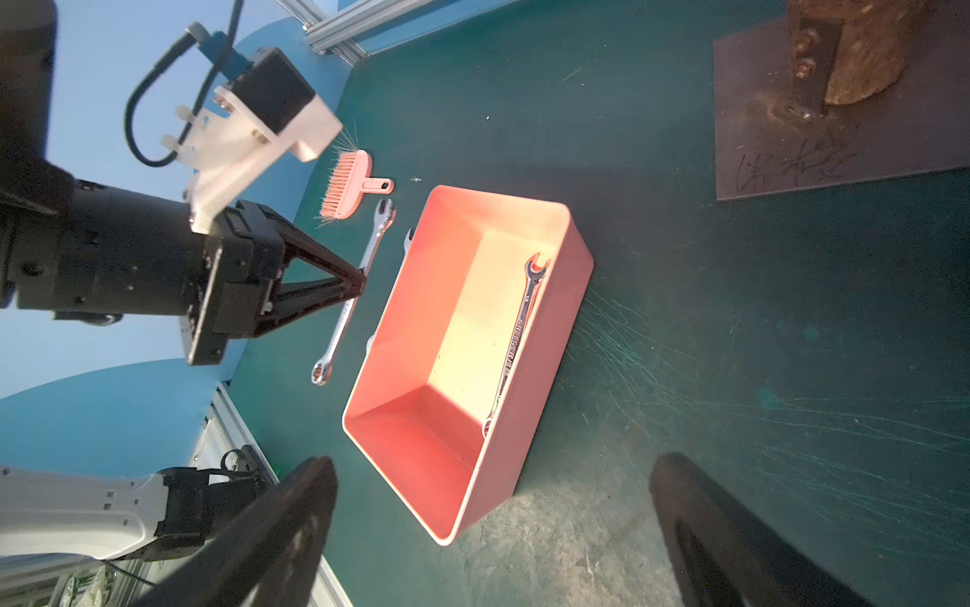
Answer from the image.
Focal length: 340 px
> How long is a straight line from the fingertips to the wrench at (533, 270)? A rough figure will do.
Approx. 25 centimeters.
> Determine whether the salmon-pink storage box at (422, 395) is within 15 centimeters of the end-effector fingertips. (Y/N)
N.
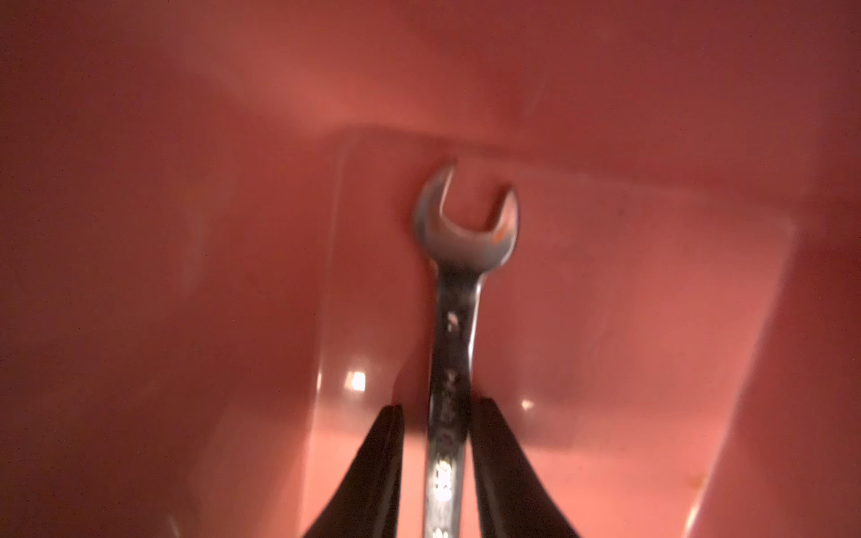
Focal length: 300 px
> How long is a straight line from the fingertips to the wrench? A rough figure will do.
Approx. 5 centimeters.
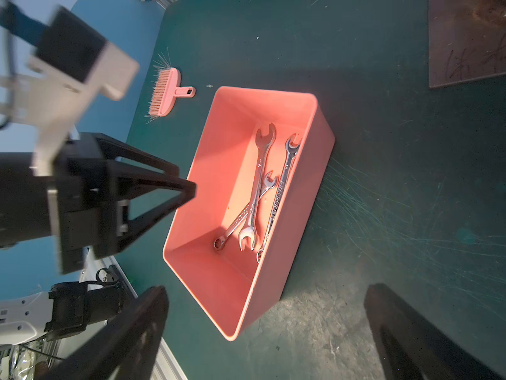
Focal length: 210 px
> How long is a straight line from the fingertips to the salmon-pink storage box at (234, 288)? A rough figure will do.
Approx. 20 centimeters.
